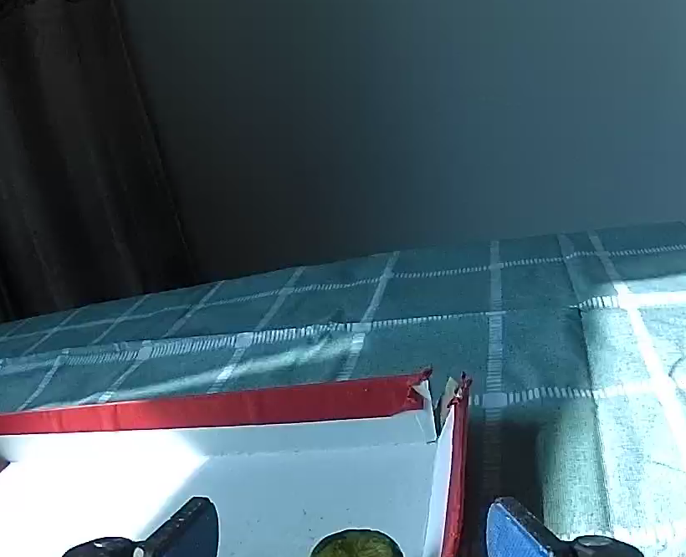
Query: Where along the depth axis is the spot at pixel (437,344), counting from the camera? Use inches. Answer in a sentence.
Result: The distance from the camera to the spot at pixel (437,344) is 15.3 in.
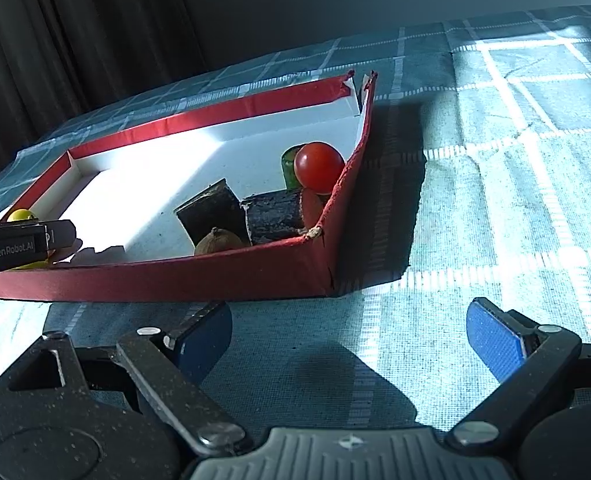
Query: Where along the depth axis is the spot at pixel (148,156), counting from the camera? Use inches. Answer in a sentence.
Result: The distance from the camera to the spot at pixel (148,156) is 15.3 in.
